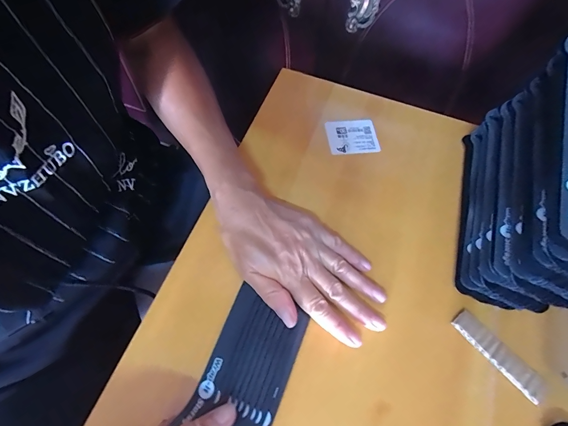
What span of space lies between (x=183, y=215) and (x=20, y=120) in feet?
0.908

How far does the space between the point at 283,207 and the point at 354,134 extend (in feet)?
0.505

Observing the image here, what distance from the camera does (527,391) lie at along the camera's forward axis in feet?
0.876

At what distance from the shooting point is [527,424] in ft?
0.869

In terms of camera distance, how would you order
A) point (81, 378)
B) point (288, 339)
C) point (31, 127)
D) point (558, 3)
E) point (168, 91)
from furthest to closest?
1. point (558, 3)
2. point (81, 378)
3. point (168, 91)
4. point (288, 339)
5. point (31, 127)

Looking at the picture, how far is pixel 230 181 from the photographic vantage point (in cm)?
30.1

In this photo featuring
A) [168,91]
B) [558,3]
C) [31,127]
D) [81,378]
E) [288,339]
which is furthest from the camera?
[558,3]

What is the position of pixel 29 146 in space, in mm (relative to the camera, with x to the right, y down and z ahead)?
(-162, -43, 206)

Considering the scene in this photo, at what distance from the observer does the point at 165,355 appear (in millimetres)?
272

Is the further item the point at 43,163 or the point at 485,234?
the point at 485,234

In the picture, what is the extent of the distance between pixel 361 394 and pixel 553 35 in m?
0.518

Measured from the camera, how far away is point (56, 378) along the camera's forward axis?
14.04 inches

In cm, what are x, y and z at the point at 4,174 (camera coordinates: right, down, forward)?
(-17.8, -2.4, 20.5)

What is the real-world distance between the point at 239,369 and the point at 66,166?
0.209 metres

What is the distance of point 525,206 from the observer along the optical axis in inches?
10.60

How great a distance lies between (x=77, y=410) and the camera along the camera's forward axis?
1.135 feet

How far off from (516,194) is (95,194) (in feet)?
1.241

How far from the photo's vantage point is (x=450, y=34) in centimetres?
49.8

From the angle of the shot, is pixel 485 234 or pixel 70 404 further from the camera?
pixel 70 404

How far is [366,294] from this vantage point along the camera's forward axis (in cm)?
29.5

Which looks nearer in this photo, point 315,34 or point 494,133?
point 494,133

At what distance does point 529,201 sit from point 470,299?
0.332 feet

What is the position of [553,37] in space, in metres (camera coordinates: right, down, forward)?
(0.364, -0.237, 0.438)
